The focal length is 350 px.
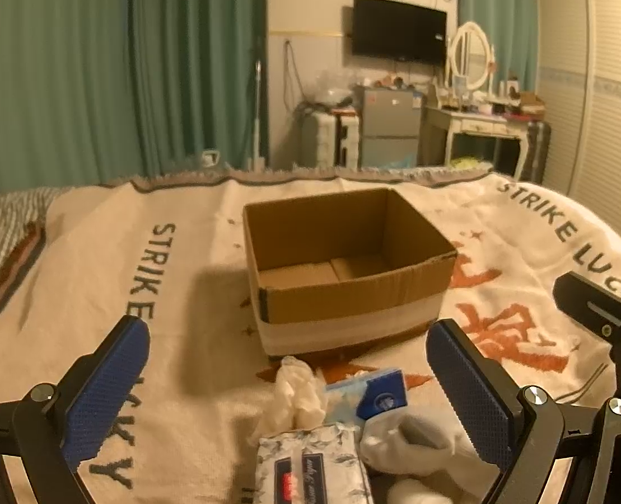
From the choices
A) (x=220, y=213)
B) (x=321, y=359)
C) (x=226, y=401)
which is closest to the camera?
(x=226, y=401)

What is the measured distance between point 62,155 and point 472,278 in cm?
145.2

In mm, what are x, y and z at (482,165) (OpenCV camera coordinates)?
(1290, -616, 2286)

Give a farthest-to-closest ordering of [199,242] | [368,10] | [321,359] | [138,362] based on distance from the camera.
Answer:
[368,10] > [199,242] > [321,359] > [138,362]

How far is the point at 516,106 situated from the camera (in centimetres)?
203.2

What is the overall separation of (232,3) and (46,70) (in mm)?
1406

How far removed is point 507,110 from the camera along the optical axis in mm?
2060

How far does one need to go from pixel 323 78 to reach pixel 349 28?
45.2 cm

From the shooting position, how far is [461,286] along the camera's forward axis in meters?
0.491

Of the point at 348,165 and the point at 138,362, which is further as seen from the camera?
the point at 348,165

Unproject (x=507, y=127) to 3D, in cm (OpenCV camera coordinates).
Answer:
(139.9, -83.3, 202.6)

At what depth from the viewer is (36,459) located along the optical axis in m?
0.043

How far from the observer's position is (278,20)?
6.154ft

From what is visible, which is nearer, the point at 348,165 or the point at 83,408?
the point at 83,408

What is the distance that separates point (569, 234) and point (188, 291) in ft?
2.081

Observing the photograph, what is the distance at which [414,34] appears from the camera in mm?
1970

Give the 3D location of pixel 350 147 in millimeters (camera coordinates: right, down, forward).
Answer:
(238, -605, 1951)

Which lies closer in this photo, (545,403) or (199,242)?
(545,403)

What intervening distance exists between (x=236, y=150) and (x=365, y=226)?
200.0 centimetres

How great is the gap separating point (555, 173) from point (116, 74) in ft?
10.442

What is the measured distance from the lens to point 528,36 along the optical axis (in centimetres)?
201.7

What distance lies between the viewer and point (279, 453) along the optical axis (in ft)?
0.744

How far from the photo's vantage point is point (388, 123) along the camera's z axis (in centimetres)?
195.2
